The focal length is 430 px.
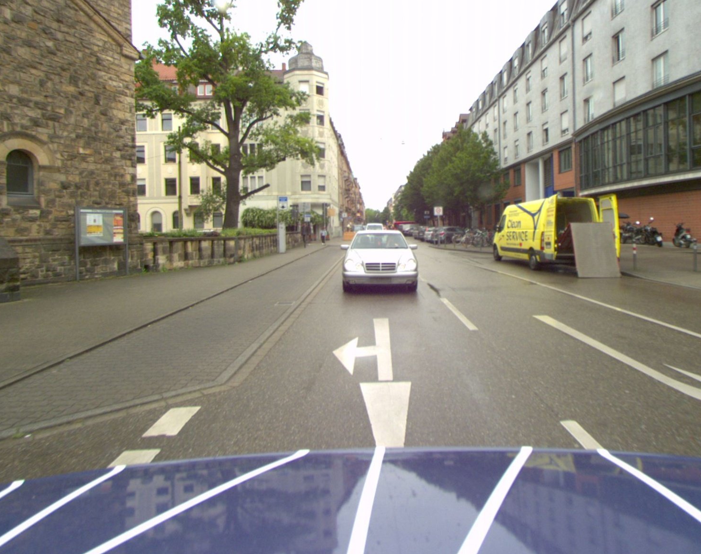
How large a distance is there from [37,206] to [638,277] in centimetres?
1645

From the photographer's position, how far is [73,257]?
11930 mm

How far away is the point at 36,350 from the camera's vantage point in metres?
6.28

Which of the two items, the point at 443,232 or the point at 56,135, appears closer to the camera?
the point at 56,135

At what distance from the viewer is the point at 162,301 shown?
984 cm

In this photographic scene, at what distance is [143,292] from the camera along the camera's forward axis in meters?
11.0

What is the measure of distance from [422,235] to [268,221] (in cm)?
1665

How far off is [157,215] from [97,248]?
40094mm

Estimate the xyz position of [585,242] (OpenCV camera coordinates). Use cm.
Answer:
(702, -102, 1234)

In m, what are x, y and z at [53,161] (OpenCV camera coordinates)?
(-7.59, -3.02, 11.52)

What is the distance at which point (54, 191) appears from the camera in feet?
38.2

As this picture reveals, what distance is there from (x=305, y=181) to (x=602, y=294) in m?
40.3

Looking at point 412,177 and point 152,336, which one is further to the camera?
point 412,177

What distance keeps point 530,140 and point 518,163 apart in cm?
302

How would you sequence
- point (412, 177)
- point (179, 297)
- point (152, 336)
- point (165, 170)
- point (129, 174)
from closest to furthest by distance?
point (152, 336) → point (179, 297) → point (129, 174) → point (165, 170) → point (412, 177)

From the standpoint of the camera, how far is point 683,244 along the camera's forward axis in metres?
17.8

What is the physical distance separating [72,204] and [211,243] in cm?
492

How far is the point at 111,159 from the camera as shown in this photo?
12.9 meters

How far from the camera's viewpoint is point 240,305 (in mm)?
9635

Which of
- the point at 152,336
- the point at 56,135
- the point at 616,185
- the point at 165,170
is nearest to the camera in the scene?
the point at 152,336

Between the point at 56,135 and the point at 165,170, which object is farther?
the point at 165,170

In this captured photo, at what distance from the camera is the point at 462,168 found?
40399mm

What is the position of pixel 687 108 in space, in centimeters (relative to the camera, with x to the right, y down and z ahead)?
(1578, -780, 1837)
